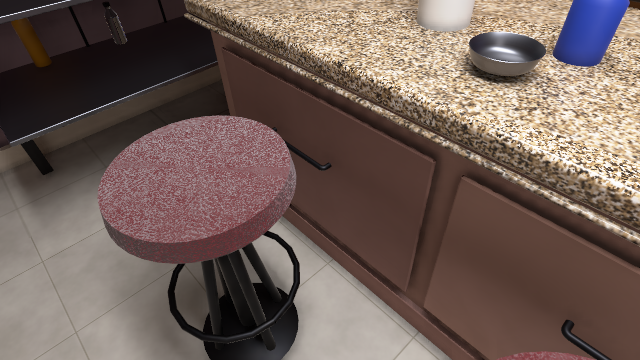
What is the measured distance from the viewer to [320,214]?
150.9 cm

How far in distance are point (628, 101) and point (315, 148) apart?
0.824m

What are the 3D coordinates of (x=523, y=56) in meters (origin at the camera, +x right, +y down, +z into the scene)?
(0.474, -0.288, 0.887)

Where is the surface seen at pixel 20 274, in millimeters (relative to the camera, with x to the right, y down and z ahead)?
(-1302, 411, 1654)

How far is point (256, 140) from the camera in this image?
0.968 metres

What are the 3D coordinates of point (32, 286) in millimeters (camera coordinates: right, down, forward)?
(-1214, 450, 1608)

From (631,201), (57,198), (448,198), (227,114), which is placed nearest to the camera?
(631,201)

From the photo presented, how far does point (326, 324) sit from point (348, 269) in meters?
0.244

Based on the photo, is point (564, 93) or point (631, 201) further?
point (564, 93)

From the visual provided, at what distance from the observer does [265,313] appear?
1.443 metres

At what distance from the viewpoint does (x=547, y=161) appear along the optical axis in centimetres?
66.6

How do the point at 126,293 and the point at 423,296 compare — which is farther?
the point at 126,293

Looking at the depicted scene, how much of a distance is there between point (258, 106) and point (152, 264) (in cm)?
84.9

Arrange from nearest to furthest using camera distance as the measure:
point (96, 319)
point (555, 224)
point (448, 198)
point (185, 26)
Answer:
point (555, 224), point (448, 198), point (96, 319), point (185, 26)

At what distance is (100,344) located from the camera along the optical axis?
4.640 ft

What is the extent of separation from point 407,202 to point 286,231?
0.834 metres

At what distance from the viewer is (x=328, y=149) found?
123.1 cm

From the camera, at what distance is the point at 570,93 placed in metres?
0.797

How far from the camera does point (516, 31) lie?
3.390 ft

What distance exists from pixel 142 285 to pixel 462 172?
1362mm

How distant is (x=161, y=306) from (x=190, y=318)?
0.140m

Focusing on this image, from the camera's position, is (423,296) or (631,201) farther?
(423,296)

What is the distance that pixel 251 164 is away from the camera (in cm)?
90.0
